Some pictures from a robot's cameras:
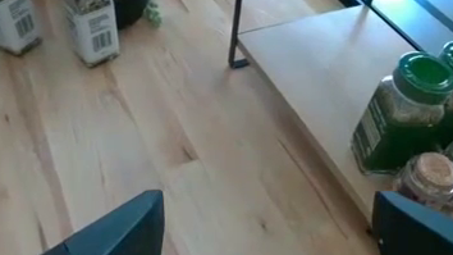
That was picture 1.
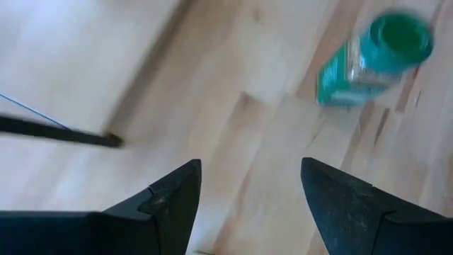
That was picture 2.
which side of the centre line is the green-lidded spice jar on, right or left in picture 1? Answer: right
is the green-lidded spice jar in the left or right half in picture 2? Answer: right
